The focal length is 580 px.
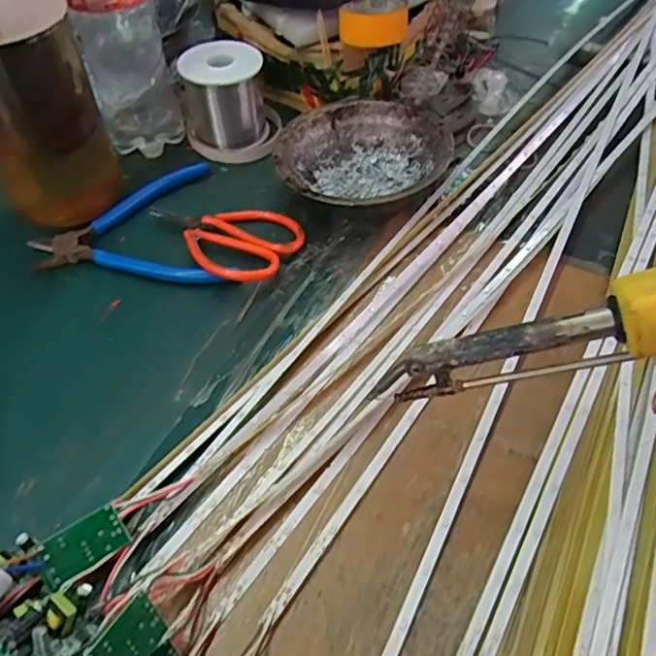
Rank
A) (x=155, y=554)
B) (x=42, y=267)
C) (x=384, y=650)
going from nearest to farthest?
1. (x=384, y=650)
2. (x=155, y=554)
3. (x=42, y=267)

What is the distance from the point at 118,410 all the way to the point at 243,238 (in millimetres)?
146

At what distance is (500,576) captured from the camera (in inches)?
10.37

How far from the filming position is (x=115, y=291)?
389 millimetres

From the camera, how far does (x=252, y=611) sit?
0.849 feet

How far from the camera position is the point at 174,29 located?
54.4cm

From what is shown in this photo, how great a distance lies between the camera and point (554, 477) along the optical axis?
29.1 cm

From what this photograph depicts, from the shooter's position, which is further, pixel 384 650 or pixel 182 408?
pixel 182 408

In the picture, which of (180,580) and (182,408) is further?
(182,408)

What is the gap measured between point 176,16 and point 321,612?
0.511 meters

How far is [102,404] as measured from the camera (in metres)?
0.339

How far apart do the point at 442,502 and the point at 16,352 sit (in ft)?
0.877

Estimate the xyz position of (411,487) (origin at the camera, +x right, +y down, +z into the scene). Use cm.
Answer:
(4.2, 8.0, 29.3)

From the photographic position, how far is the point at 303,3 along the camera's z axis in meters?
0.467

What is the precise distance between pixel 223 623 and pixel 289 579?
3.4 centimetres

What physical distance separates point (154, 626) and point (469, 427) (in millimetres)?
179

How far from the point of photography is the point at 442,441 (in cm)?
31.3

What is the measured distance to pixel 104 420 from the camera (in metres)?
0.332

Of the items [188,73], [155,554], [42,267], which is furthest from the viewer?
[188,73]

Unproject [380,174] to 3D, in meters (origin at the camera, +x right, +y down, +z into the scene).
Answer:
(0.042, -0.121, 0.459)

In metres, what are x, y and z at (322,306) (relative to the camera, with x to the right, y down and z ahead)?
(-0.003, -0.014, 0.380)

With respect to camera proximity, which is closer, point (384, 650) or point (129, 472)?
point (384, 650)

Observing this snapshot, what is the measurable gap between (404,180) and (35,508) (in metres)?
0.332
